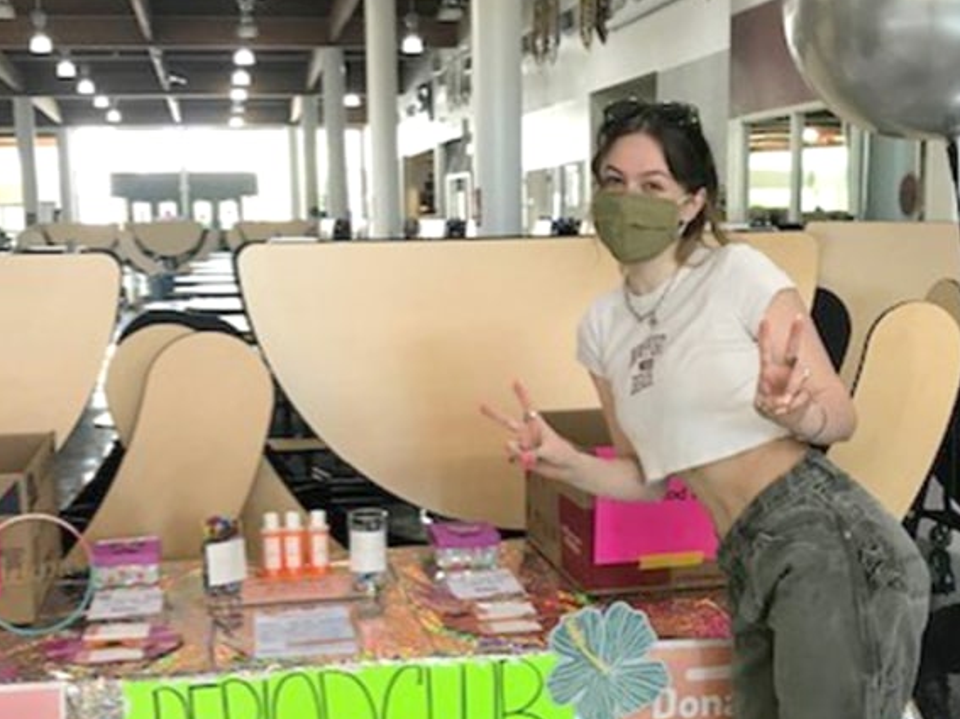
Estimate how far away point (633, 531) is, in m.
2.273
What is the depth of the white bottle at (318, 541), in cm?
236.7
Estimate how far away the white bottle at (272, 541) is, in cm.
235.0
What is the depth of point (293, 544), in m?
2.355
